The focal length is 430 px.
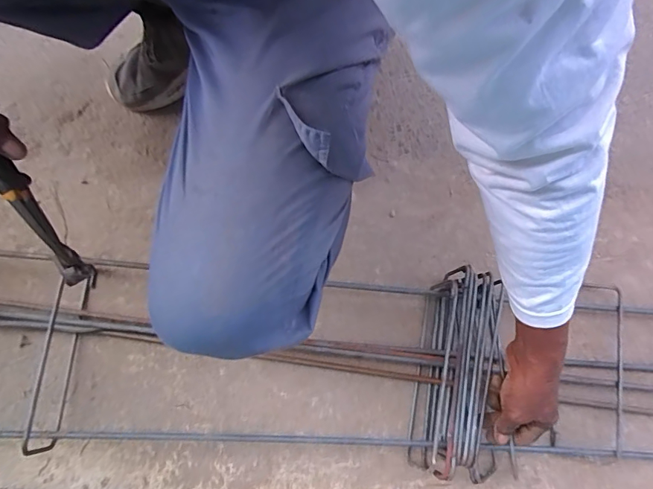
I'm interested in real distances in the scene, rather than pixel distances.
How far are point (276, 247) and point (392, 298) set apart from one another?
0.35 m

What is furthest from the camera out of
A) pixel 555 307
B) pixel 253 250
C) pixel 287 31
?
pixel 555 307

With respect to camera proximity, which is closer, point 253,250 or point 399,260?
point 253,250

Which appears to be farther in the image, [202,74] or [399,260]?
[399,260]

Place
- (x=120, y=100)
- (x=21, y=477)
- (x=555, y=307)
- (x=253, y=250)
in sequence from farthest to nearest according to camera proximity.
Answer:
(x=120, y=100)
(x=21, y=477)
(x=555, y=307)
(x=253, y=250)

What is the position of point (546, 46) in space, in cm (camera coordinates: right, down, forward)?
(11.5, -10.3, 22.3)

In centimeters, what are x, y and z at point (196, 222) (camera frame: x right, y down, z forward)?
(-10.1, -1.7, 33.6)

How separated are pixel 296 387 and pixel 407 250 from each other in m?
0.27

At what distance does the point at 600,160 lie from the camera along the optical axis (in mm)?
304

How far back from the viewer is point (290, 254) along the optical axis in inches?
13.95

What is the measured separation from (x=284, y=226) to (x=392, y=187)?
1.292 feet

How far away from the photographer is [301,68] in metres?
0.37

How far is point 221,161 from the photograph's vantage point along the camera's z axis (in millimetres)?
345

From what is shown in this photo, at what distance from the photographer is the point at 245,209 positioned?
1.100ft

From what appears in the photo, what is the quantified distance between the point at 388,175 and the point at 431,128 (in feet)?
0.37

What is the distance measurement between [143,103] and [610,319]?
783 mm

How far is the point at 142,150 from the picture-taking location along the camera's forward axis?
698 mm

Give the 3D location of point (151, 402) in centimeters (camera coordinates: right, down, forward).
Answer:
(-24.3, 21.9, 60.1)

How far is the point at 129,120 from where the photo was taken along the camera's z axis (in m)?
0.70

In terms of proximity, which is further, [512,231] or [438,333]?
[438,333]

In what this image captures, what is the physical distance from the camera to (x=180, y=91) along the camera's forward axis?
0.70 m

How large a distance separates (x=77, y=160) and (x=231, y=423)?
475 millimetres

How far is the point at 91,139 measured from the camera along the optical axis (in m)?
0.69
